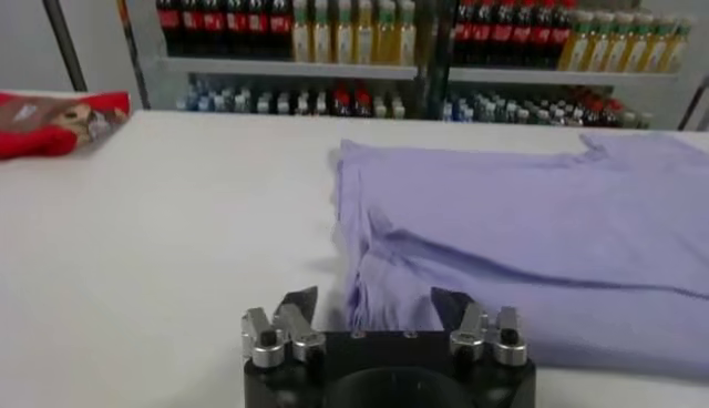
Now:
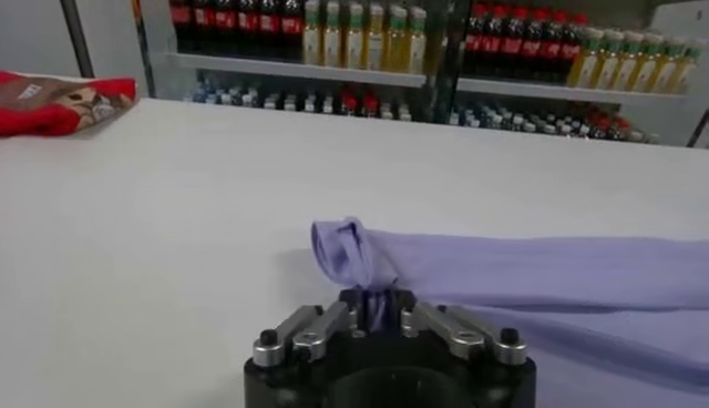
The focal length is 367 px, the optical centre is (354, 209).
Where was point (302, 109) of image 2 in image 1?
[296, 107]
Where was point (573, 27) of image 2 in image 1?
[562, 10]
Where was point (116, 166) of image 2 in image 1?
[116, 183]
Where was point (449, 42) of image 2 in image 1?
[439, 33]
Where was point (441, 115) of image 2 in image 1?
[435, 106]
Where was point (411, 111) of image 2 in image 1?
[404, 103]
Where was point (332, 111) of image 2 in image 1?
[326, 108]
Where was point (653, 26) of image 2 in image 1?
[642, 5]
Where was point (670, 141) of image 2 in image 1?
[663, 121]
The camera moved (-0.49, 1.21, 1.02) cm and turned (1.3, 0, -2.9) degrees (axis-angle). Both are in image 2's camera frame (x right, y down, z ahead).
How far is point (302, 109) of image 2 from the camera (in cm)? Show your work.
Match in image 1: (296, 107)
Lens distortion: small
With the camera's turn undone = (296, 107) rotated by (-1.3, 0, 2.9) degrees = (301, 113)
Disparity in y = 113 − 109 = 4 px, too small to triangulate
Depth by eye ≈ 138.6 cm
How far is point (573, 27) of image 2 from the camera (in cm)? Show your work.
Match in image 1: (562, 10)
Lens distortion: small
With the camera's turn undone = (562, 10) rotated by (-1.3, 0, 2.9) degrees = (569, 31)
Disparity in x = 569 − 573 = -4 px, too small to triangulate
Depth by eye ≈ 125.9 cm
